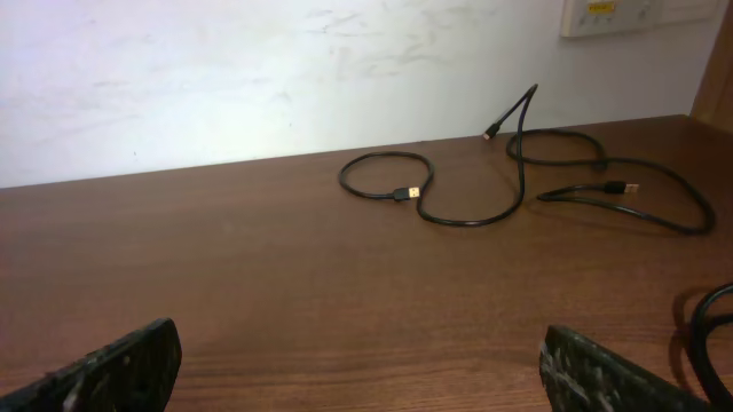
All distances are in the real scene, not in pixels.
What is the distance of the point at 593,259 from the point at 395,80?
1.212 feet

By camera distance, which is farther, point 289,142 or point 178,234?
point 289,142

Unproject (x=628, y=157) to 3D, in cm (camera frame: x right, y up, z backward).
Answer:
(36.6, 6.6, -50.9)

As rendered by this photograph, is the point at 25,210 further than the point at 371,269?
Yes

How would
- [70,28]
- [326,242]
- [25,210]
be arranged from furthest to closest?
1. [25,210]
2. [70,28]
3. [326,242]

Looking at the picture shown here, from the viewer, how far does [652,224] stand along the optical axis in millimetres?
378

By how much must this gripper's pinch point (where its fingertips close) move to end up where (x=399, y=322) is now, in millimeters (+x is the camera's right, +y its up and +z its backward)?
(30, -61, -209)

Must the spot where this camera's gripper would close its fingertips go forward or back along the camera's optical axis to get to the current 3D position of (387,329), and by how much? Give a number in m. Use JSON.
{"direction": "forward", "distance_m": 0.204}

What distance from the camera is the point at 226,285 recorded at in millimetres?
363

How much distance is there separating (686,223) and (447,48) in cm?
36.7

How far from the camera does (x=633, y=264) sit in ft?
1.092

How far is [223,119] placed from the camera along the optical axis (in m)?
0.589

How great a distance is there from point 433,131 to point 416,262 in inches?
12.38

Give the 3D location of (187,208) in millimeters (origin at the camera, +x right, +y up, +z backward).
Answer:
(-239, -5, -503)

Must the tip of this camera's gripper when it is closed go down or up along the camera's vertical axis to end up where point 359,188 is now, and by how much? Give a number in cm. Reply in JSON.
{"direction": "up", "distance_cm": 5.7}

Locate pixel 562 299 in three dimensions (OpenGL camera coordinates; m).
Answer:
(0.166, -0.079, -0.307)

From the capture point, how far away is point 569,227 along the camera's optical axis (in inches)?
15.31

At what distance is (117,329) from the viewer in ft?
1.070

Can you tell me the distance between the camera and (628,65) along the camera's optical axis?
0.573m

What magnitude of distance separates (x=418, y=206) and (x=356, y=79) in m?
0.240

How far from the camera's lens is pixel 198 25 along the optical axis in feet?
1.697

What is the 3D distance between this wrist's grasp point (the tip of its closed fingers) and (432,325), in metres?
0.220

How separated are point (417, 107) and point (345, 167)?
0.156 m

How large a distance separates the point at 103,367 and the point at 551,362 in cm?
9.7

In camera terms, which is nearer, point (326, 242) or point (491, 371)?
point (491, 371)

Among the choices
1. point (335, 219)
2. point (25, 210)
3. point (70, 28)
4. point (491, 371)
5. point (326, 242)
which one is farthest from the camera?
point (25, 210)

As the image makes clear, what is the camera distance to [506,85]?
0.580 meters
